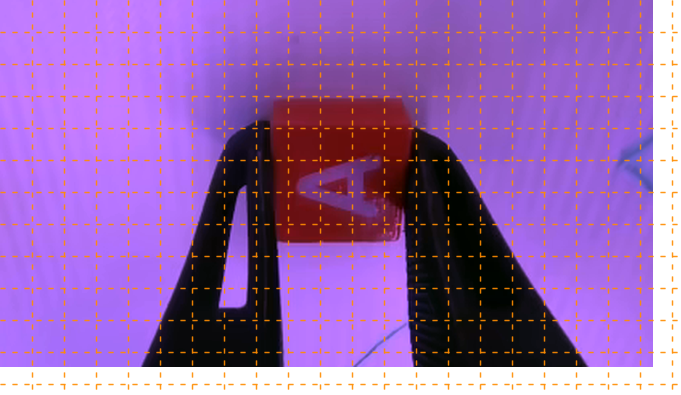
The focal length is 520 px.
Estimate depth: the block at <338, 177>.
110 mm.
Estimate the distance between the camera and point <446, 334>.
81 mm.
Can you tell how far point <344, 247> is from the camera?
138 mm.
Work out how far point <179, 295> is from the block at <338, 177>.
43 mm.
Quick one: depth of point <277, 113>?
108 mm.
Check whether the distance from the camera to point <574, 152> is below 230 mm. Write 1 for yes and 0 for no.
1
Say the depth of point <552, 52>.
115 mm.
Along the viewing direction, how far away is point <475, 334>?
76 mm.
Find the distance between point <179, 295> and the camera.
82 mm.
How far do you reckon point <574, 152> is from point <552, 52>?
27 mm.
